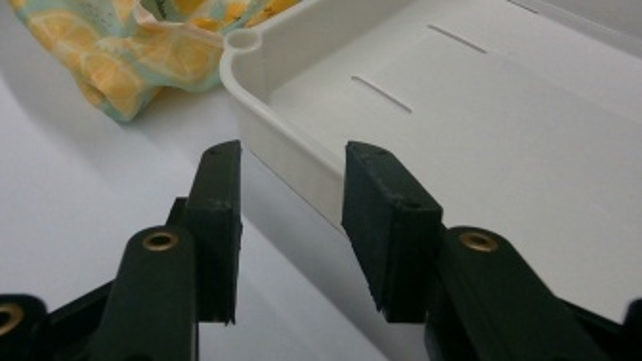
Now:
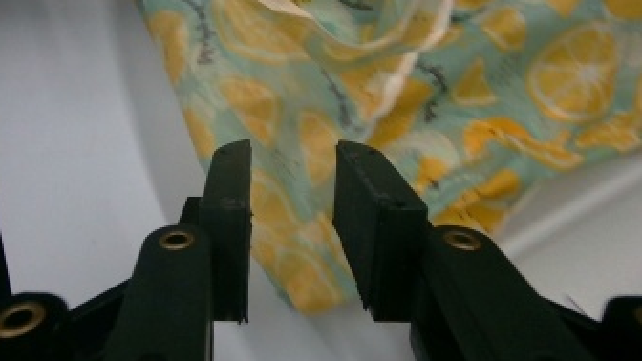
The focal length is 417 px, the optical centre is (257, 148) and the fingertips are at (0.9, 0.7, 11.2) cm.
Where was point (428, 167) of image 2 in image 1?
[232, 9]
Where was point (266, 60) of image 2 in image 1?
out of view
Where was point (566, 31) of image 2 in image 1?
out of view
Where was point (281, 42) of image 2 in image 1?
out of view
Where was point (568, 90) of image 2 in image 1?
out of view
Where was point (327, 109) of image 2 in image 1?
out of view
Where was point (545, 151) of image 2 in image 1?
out of view
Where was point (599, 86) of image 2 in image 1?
out of view
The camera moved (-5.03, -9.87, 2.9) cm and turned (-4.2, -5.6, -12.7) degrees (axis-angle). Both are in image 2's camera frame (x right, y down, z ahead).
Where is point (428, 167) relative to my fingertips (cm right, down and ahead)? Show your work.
Same point in image 1: (232, 9)
Lens distortion: small
Without the rotation = (232, 9) rotated by (4.2, 5.6, 12.7) degrees = (308, -24)
Disparity in y = -24 - 167 = -191 px
Pixels from centre = -24 - 148 = -172 px
Depth = (focal length * move down - pixels from centre * move ahead) / disparity = (417 * (-9.87) - (-172) * 2.9) / (-191) = (-4115.79 - (-498.8)) / (-191) = -3616.99 / (-191) = 18.9 cm
Right of the camera = (x - centre x) * depth / focal length = (428 - 257) * 18.9 / 417 = 7.8 cm
Down from the camera = (y - centre y) * depth / focal length = (167 - 148) * 18.9 / 417 = 0.9 cm
Offset = (right, down, depth) - fingertips = (7.8, 0.9, 18.9) - (0.9, 0.7, 11.2) = (6.9, 0.2, 7.7) cm
Between the fingers? no
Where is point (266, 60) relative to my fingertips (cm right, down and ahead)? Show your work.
Same point in image 1: out of view, so can't triangulate
Depth: about 18.7 cm
Right of the camera = (x - centre x) * depth / focal length = (266 - 257) * 18.7 / 417 = 0.4 cm
Down from the camera = (y - centre y) * depth / focal length = (60 - 148) * 18.7 / 417 = -3.9 cm
Offset = (right, down, depth) - fingertips = (0.4, -3.9, 18.7) - (0.9, 0.7, 11.2) = (-0.5, -4.6, 7.5) cm
Between the fingers? no
